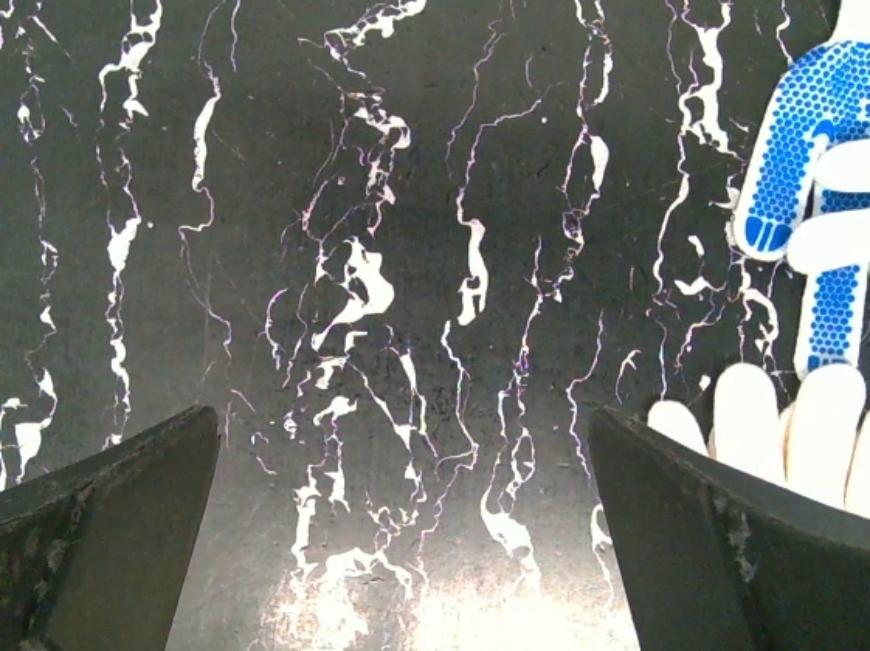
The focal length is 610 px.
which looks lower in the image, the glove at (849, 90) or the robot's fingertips The robot's fingertips are lower in the image.
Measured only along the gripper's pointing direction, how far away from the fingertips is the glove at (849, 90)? 0.202 meters from the fingertips.
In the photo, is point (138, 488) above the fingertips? No.
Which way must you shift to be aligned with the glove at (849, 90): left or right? Right!
